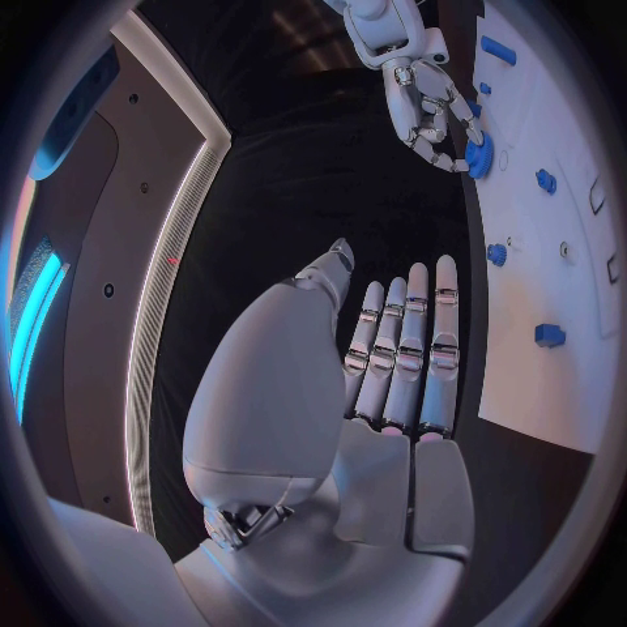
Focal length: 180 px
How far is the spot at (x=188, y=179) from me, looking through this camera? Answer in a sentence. Judging by eye, the spot at (x=188, y=179) is 1023 millimetres from the camera.
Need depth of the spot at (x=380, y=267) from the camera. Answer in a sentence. The z-distance from the camera to the spot at (x=380, y=267) is 569 millimetres.
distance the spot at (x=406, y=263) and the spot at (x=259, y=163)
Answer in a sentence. Between the spot at (x=406, y=263) and the spot at (x=259, y=163), the distance is 1029 millimetres.
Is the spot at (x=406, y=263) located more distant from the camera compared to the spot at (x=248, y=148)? no
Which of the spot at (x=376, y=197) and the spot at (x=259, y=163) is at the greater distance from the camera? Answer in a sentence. Looking at the spot at (x=376, y=197) and the spot at (x=259, y=163), the one further back is the spot at (x=259, y=163).
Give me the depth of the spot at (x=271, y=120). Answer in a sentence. The range from the camera to the spot at (x=271, y=120) is 1080 millimetres.
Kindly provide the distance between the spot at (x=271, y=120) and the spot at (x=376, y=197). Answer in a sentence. The spot at (x=271, y=120) and the spot at (x=376, y=197) are 1164 millimetres apart.
